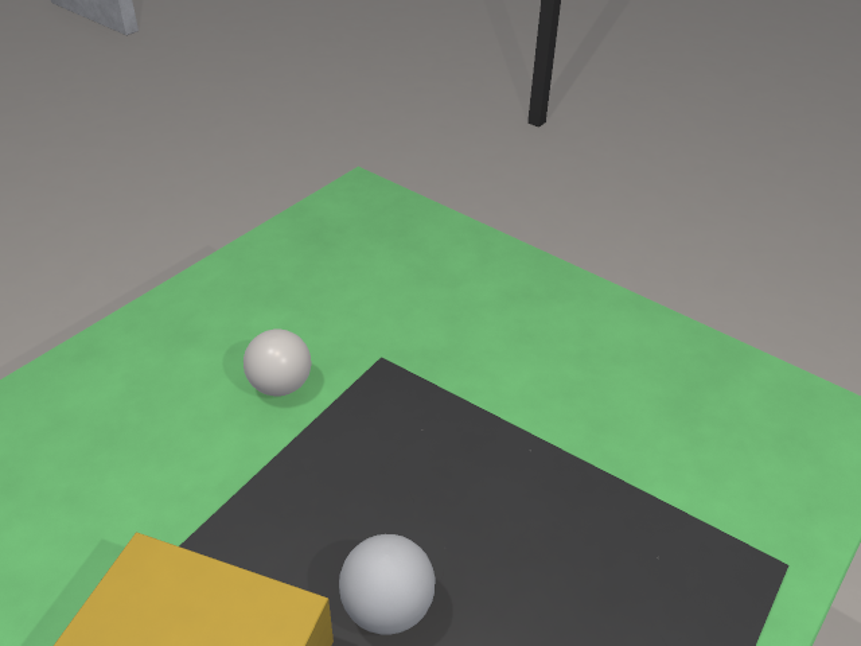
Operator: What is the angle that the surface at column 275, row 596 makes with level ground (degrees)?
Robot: 0°
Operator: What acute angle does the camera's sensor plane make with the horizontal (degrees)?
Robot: 48°
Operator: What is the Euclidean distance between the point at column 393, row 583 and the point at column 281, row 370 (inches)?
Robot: 9.9 inches
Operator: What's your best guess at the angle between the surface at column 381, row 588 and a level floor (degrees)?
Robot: 37°
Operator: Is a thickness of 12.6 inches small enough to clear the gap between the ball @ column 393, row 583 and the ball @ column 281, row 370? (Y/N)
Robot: N
